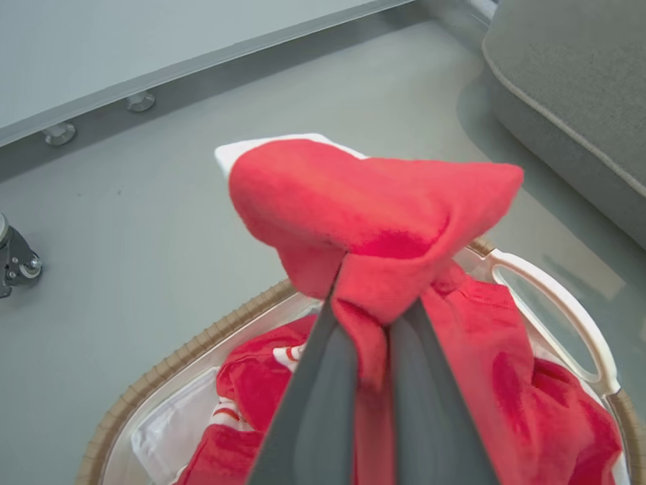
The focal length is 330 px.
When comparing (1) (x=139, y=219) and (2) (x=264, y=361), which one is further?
(1) (x=139, y=219)

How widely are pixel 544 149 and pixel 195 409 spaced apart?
45.5 cm

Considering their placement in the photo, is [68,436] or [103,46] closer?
[68,436]

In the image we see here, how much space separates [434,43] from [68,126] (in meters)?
0.61

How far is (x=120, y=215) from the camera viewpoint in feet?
1.43

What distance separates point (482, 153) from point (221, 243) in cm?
39.1

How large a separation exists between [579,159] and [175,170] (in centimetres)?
51.0

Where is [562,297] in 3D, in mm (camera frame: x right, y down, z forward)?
(153, 36, 191)

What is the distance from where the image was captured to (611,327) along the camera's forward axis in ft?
1.14

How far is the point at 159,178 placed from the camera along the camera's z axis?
45.9 centimetres

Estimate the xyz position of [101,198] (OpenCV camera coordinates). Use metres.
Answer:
(-0.282, -0.057, 0.447)

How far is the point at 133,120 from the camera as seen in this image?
506 mm

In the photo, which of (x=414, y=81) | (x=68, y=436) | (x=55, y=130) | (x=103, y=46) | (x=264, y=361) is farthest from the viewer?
(x=414, y=81)

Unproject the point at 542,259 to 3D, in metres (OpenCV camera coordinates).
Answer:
(0.282, 0.023, 0.387)

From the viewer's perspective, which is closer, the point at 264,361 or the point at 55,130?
the point at 264,361

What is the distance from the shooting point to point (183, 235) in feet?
1.38

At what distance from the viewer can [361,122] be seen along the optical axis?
0.49 metres

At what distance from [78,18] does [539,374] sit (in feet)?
1.75

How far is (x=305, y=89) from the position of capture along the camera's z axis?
0.53m

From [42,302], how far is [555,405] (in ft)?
1.64

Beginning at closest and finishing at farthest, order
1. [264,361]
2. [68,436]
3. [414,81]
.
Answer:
[264,361], [68,436], [414,81]

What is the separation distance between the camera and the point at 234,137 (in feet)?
1.60

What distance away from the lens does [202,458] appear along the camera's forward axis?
0.688 feet
